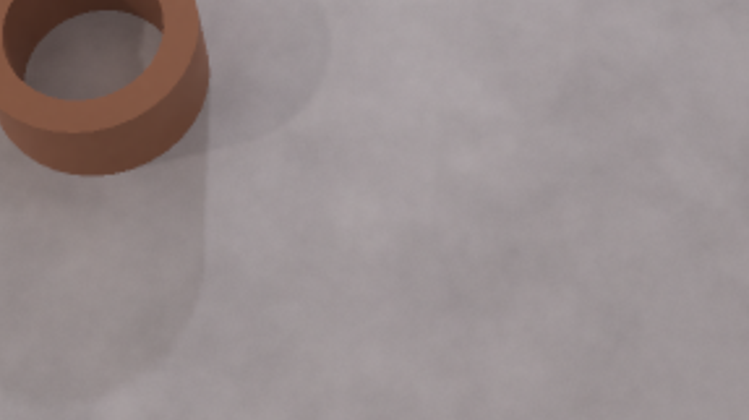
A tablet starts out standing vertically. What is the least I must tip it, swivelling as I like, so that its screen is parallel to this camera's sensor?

~67°

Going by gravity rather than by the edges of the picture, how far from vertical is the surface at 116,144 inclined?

~0°

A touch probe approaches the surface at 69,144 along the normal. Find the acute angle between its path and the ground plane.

~1°

